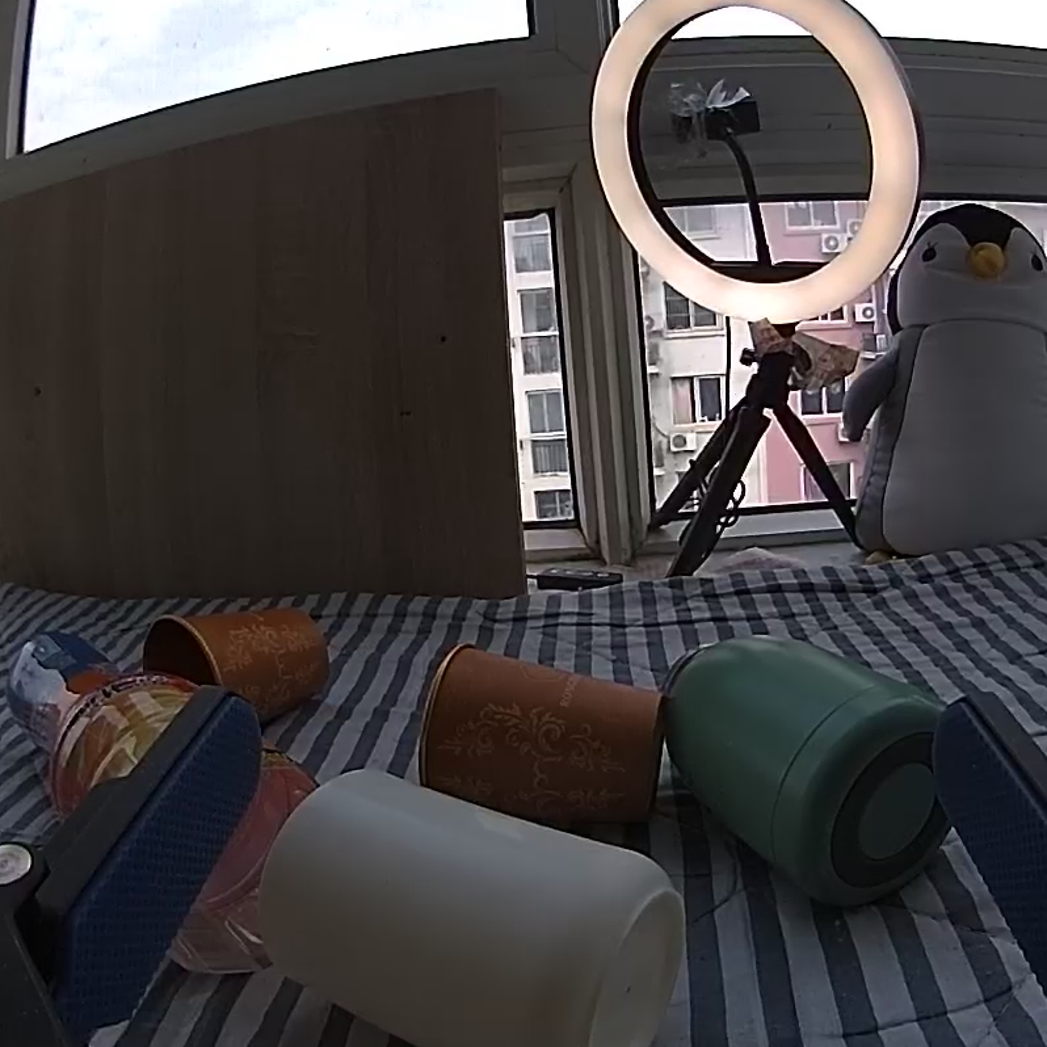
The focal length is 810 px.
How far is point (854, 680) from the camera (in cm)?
24.6
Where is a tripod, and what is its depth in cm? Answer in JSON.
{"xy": [694, 542], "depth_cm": 58.0}
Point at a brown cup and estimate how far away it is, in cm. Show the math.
Location: (520, 738)
Opposite edges: (422, 714), (659, 770)
Span in the image = sqrt((659 - 422)^2 + (770 - 714)^2) = 244 px
True span: about 8.9 cm
Depth = focal length * true span / span in the image = 810 * 8.9 / 244 = 29.5 cm
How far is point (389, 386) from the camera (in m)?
0.609
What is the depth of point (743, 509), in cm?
72.4
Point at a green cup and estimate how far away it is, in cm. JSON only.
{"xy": [803, 749], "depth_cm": 22.7}
